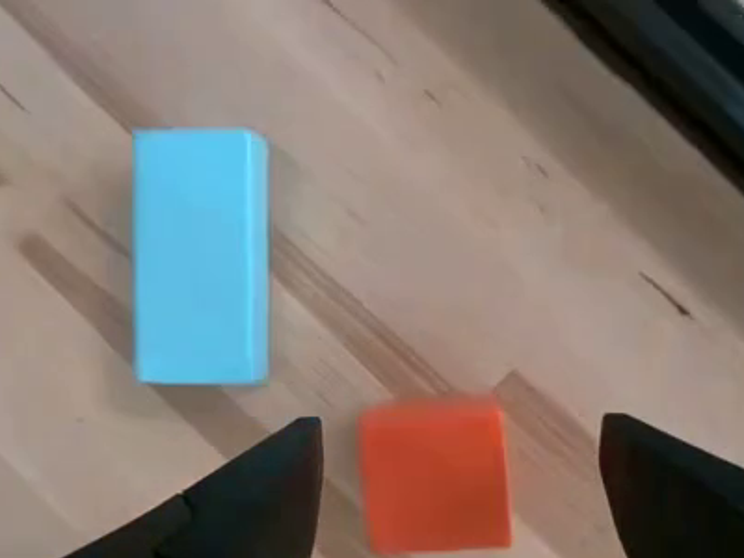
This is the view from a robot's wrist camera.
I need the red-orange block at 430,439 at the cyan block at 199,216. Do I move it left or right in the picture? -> left
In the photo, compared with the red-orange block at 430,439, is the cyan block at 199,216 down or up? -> up
